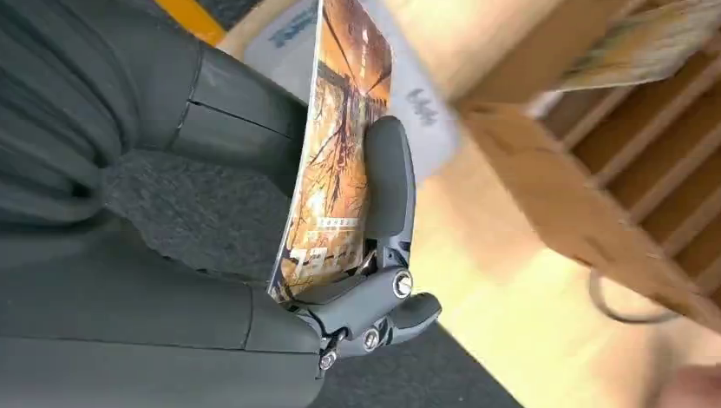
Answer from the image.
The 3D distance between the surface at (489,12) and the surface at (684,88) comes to 0.120m.
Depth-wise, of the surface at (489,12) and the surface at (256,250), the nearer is the surface at (489,12).
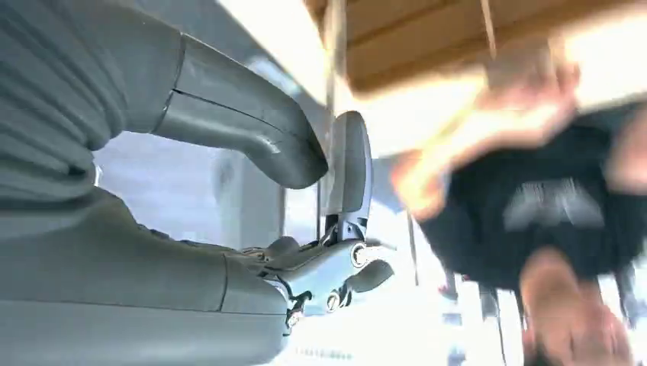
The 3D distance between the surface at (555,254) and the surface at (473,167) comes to 0.278m.
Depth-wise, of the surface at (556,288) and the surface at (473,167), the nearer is the surface at (556,288).
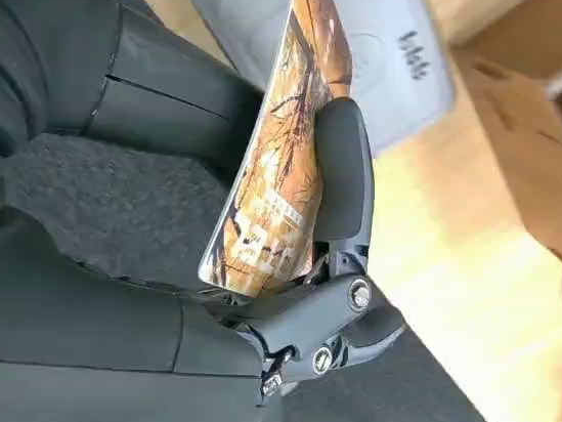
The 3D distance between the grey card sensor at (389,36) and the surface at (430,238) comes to 0.152m.
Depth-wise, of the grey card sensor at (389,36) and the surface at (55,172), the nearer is the grey card sensor at (389,36).
